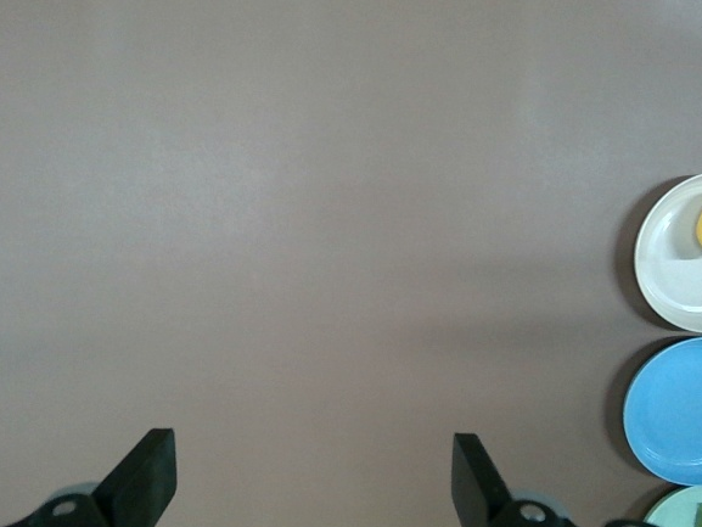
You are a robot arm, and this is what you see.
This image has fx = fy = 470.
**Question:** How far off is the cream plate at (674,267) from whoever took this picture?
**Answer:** 58 cm

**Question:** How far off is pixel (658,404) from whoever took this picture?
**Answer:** 59 cm

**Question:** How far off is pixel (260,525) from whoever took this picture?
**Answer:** 60 cm

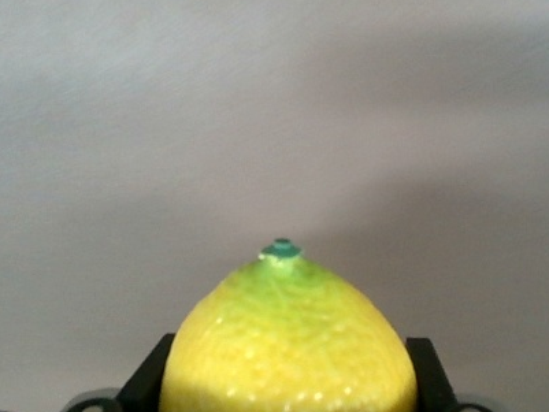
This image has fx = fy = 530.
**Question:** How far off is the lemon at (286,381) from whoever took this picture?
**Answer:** 11 cm

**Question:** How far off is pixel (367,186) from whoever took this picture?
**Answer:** 18 cm

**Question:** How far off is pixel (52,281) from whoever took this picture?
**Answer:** 21 cm

